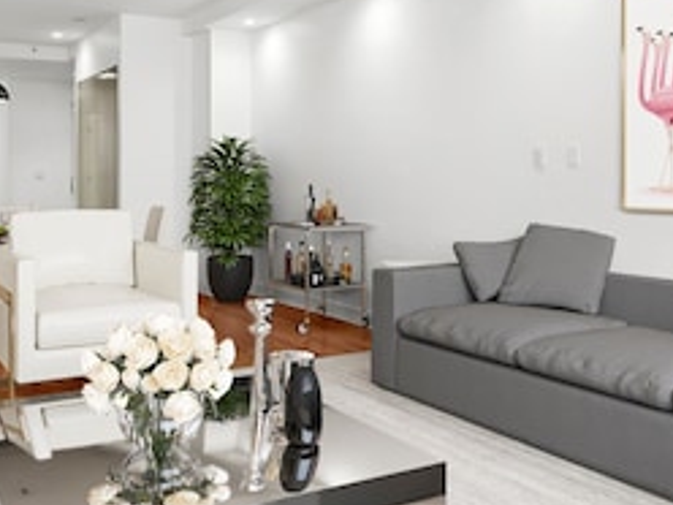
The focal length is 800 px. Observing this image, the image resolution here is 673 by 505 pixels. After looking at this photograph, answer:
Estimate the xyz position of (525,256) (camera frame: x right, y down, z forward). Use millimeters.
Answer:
(1003, 8, 4416)

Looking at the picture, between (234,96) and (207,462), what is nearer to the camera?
(207,462)

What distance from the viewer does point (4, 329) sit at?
3.98 meters

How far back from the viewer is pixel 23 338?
368 centimetres

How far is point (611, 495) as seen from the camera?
3.05m

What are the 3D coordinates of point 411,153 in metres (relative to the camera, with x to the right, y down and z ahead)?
(0.52, -0.73, 5.77)

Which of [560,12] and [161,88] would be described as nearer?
[560,12]

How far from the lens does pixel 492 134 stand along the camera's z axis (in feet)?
16.6

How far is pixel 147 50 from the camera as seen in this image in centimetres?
776

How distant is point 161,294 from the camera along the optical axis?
4.27 meters

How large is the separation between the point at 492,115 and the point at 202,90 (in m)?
3.67

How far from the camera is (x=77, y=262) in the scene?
4.45 m

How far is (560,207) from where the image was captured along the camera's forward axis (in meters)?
4.61

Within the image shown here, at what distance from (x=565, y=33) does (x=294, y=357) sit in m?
2.98

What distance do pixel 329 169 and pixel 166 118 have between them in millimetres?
2110

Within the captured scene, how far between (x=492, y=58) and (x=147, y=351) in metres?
3.59

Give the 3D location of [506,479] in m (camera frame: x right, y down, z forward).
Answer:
(0.63, 0.85, 3.17)

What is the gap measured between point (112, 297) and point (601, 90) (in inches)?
111

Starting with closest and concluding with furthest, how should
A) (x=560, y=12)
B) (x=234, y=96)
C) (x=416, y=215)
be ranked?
(x=560, y=12) → (x=416, y=215) → (x=234, y=96)

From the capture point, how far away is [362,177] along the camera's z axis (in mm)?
6320

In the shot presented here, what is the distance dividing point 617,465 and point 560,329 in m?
0.74

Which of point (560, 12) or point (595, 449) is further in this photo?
point (560, 12)

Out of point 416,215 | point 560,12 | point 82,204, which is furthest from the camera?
point 82,204
